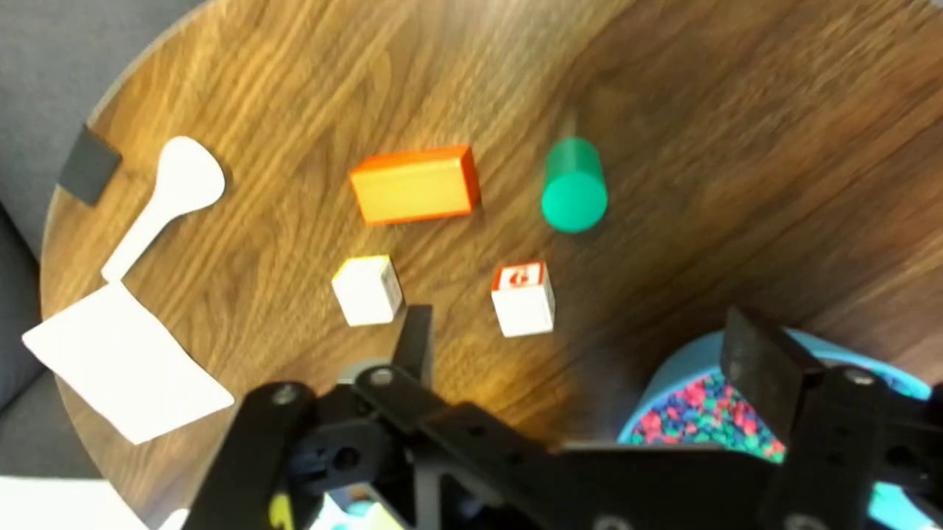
Query: With 12 o'clock as straight ahead, which is closer to the direction of the round sky-blue bowl at [678, 369] for a viewer in front of the camera looking back at it: 3 o'clock or 9 o'clock?
Result: 9 o'clock
Query: If every pixel's x is replaced by the image width minus x, which side of the smooth-looking orange-red oblong block at [412, 189] does the upright green cylinder at [575, 192] land on, right or left?
Result: Left
Query: If the small yellow-edged white cube die at [367, 292] were pushed straight away from the small red-edged white cube die at [523, 305], which way would it move from the camera's view, left or right?
Result: Left
Query: In the camera's view, which way would the small yellow-edged white cube die at [367, 292] need to slide to line up with the small red-edged white cube die at [523, 305]: left or right?
Result: Right
Query: Counting objects from the left edge of the photo, would the smooth-looking orange-red oblong block at [412, 189] be counted before the upright green cylinder at [575, 192]?
Result: Yes
